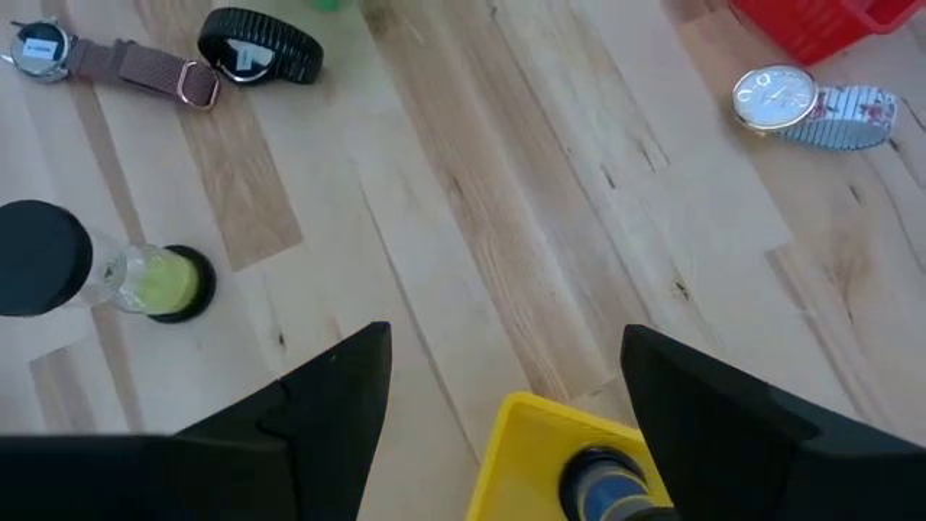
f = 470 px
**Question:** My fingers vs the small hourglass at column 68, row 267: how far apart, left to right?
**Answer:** Left: 16.4 centimeters

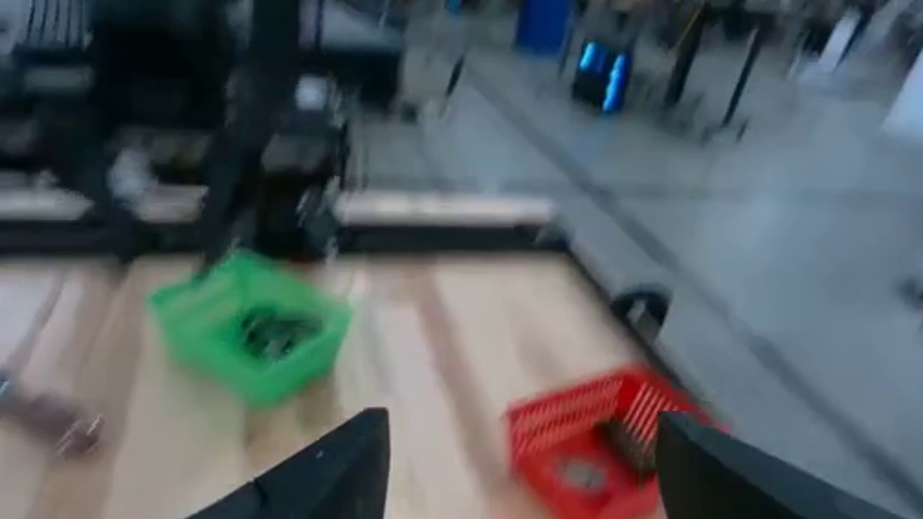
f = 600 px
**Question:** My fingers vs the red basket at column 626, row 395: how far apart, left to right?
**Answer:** Right: 13.3 centimeters

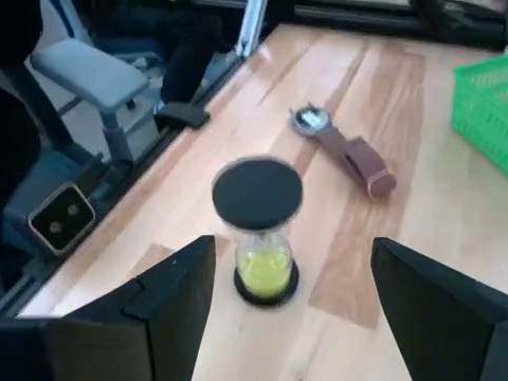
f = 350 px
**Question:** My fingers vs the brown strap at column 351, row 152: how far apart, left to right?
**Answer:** Right: 6.6 centimeters

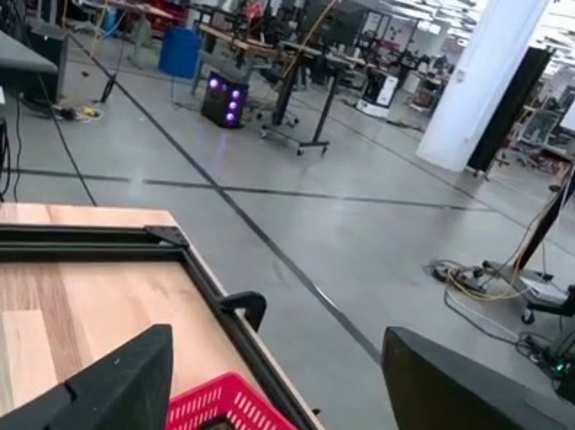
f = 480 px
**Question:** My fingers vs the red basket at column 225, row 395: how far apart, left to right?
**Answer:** Left: 2.0 centimeters

